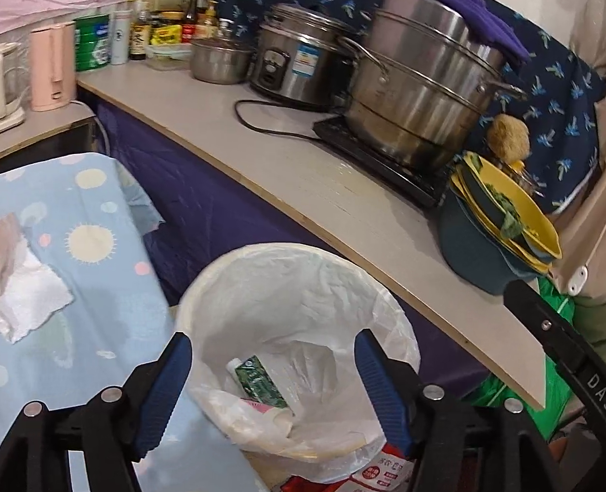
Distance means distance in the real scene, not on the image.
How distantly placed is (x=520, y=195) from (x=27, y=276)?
2.592ft

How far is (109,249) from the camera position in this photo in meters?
0.30

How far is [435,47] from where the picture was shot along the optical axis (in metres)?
0.37

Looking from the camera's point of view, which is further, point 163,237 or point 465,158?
point 163,237

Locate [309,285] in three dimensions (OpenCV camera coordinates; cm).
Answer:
(1.0, 5.4, 40.5)

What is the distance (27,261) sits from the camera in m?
0.23

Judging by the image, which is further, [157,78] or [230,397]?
[157,78]

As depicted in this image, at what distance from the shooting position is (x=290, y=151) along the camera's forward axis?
0.52m

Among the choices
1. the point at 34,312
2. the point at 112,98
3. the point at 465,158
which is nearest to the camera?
the point at 34,312

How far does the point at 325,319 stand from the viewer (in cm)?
42.3

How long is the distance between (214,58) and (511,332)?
893mm

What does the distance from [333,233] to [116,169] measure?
35.8cm

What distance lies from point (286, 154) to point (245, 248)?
0.784 ft

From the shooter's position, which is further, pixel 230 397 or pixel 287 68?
pixel 287 68

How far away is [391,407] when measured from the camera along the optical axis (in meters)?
0.08

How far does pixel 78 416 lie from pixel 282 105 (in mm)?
751

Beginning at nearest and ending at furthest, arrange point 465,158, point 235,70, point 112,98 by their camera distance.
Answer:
1. point 465,158
2. point 112,98
3. point 235,70

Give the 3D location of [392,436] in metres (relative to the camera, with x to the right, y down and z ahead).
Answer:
(0.028, 0.055, 0.071)

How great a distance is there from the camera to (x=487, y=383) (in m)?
0.46

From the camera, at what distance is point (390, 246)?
1.356 ft

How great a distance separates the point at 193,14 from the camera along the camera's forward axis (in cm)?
76.9

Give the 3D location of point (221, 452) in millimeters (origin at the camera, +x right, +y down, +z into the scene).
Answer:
(-66, 179, 204)

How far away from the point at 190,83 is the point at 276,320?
636mm
